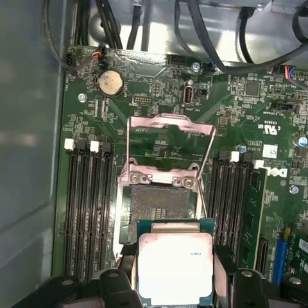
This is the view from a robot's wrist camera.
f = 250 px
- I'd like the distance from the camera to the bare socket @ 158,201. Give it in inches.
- 8.8 inches
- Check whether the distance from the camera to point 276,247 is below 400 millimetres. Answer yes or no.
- Yes
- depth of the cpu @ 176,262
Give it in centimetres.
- 13.9 centimetres
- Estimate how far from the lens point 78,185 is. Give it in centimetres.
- 22.5 centimetres
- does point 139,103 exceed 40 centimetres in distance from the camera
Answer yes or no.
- No
